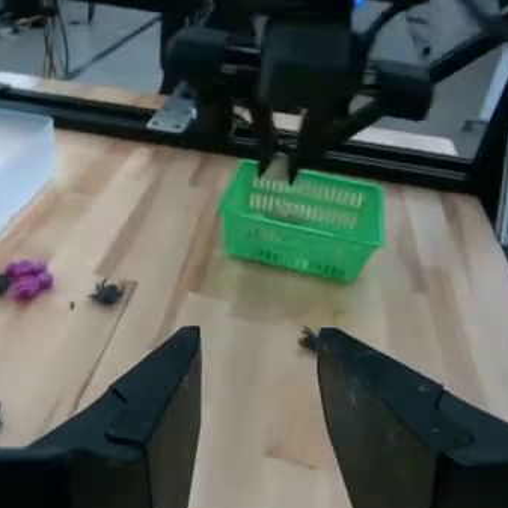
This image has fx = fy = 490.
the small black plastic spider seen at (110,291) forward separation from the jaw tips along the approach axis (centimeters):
29
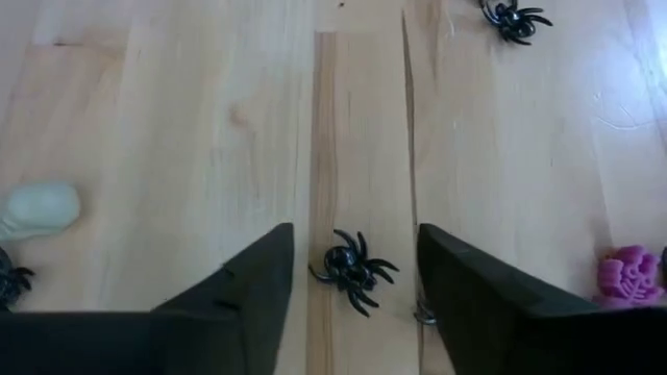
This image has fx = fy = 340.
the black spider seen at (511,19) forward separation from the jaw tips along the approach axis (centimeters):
9
